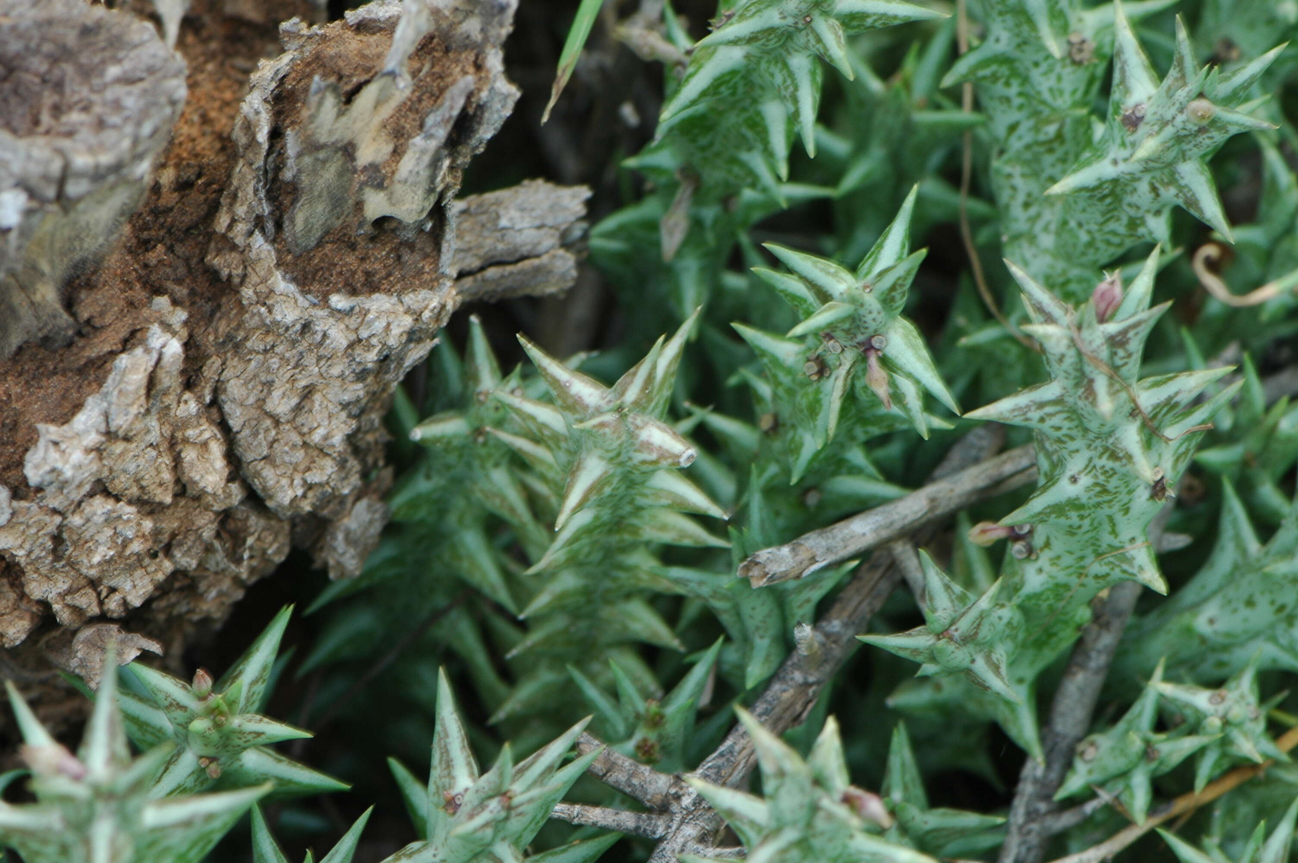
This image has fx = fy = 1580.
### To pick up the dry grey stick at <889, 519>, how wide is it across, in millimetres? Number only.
9

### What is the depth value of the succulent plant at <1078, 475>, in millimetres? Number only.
344

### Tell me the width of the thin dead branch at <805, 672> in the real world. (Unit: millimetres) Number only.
11

